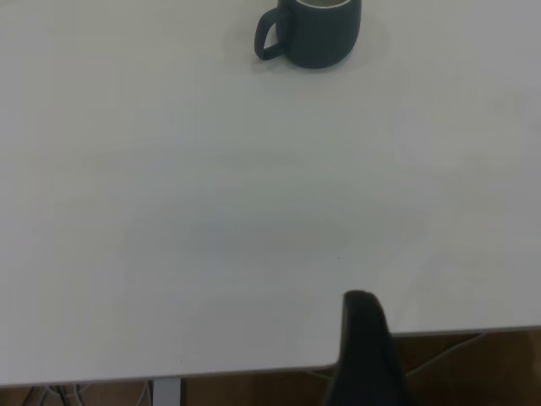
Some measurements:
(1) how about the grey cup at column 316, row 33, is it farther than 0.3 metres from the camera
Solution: yes
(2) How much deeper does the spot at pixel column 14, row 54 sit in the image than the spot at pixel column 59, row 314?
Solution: about 0.122 metres
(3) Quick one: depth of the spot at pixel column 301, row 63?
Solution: about 0.593 metres
